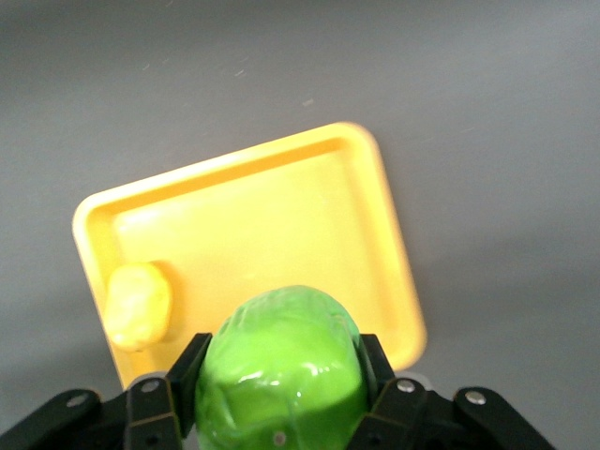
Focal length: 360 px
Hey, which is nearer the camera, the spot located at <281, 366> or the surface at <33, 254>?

the spot located at <281, 366>

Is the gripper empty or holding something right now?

Holding something

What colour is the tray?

Yellow

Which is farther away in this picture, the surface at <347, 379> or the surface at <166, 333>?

the surface at <166, 333>

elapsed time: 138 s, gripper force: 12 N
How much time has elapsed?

138 s

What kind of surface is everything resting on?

Things are on a plain, smooth grey surface.

